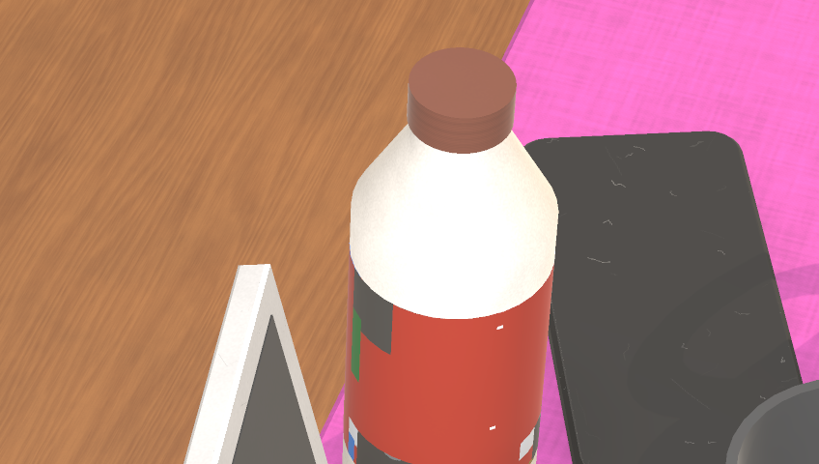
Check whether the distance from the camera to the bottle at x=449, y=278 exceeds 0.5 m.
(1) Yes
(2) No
1
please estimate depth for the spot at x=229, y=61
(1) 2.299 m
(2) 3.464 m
1
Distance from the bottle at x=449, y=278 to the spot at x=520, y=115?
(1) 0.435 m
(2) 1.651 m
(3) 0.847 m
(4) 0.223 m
4
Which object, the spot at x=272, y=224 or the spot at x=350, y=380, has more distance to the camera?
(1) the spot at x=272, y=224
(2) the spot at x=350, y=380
1
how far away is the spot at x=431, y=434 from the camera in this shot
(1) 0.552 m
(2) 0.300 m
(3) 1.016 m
3
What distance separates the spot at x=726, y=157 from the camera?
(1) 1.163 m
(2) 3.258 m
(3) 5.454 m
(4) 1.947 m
1
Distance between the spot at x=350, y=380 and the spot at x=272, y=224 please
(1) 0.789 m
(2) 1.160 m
2
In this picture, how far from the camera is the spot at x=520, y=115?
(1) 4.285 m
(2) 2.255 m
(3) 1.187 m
3
